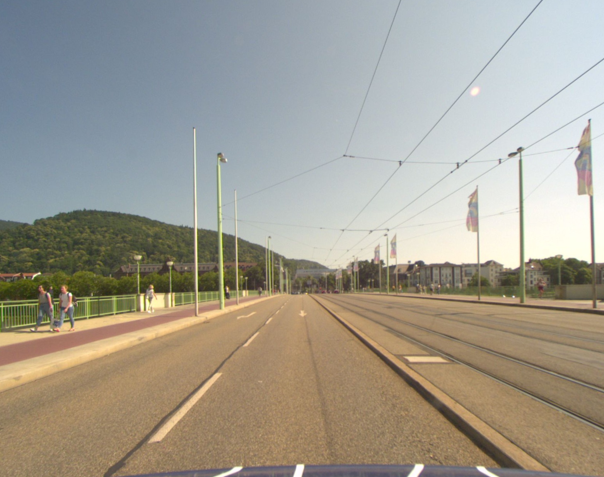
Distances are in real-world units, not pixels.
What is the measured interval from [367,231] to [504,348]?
1679cm

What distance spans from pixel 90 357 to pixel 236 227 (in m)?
23.1

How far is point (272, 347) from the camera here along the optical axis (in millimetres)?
9485

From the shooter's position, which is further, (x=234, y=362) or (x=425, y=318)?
(x=425, y=318)

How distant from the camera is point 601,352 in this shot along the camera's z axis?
747cm

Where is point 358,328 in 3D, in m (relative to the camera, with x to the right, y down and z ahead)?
(2.00, 3.24, 12.19)

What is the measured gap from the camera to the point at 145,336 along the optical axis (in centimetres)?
1122

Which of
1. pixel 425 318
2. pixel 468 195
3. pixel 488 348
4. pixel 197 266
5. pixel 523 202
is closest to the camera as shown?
pixel 488 348

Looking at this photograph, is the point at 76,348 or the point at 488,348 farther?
the point at 76,348

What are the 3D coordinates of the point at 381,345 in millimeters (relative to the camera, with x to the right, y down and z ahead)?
(2049, 2773, 8782)

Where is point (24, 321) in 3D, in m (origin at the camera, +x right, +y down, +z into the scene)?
(-10.16, 3.07, 12.50)

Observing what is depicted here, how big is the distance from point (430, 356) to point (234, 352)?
4.82 metres

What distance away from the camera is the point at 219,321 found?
18139 millimetres

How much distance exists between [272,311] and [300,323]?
354 inches

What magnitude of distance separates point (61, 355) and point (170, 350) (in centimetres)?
258

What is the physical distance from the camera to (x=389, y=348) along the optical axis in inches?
326

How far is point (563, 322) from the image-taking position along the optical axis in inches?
547

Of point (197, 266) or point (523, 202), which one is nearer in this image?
point (197, 266)

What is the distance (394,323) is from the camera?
13758 mm

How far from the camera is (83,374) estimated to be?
708cm

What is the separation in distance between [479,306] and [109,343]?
927 inches

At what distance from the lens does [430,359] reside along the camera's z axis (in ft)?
23.2

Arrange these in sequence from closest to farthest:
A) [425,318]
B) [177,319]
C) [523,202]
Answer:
[425,318] < [177,319] < [523,202]
